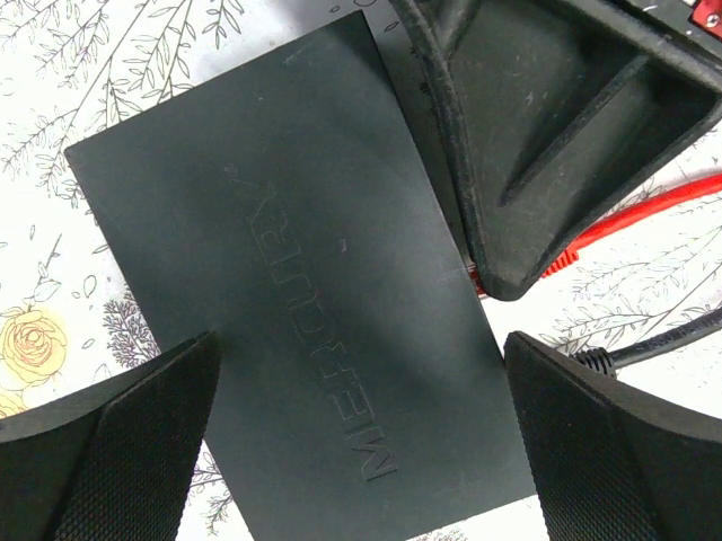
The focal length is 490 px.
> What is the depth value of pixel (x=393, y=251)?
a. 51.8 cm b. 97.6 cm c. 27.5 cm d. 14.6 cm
d.
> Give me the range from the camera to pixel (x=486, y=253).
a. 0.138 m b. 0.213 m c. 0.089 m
a.
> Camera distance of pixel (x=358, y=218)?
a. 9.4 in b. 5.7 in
b.
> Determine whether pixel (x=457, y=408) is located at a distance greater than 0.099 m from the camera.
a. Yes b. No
a.
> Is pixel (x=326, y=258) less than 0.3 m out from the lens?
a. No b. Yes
b.
